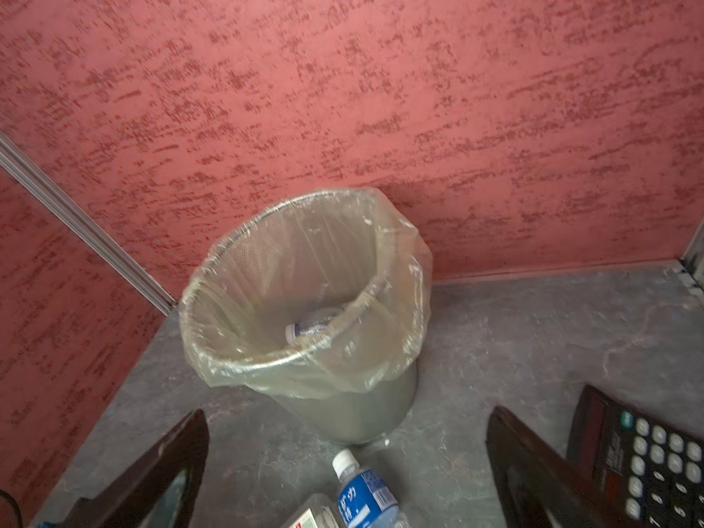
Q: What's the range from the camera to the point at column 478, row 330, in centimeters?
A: around 52.3 centimeters
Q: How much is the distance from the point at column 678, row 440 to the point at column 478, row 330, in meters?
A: around 0.241 meters
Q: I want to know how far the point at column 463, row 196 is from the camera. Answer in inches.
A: around 19.5 inches
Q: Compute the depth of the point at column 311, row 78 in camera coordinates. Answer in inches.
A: around 15.9 inches
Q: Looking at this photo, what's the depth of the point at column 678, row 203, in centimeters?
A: around 45.6 centimeters
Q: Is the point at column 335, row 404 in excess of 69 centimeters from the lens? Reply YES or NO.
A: NO
